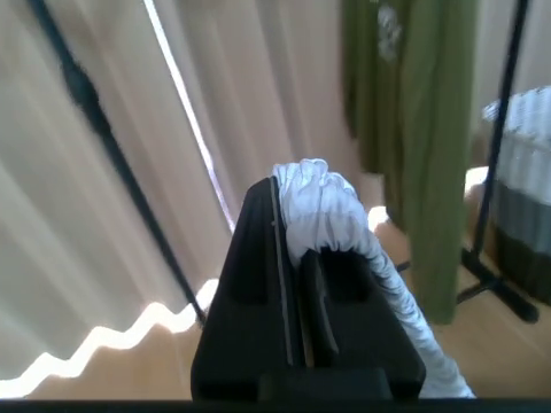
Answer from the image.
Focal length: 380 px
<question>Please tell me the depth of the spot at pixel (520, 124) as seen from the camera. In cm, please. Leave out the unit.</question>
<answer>96.5</answer>
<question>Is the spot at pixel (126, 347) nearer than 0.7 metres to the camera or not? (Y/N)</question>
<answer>N.</answer>
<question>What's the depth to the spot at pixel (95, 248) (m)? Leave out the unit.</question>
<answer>0.965</answer>
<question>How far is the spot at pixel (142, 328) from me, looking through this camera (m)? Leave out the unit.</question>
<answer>1.190</answer>
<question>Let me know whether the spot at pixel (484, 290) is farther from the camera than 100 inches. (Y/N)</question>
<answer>N.</answer>
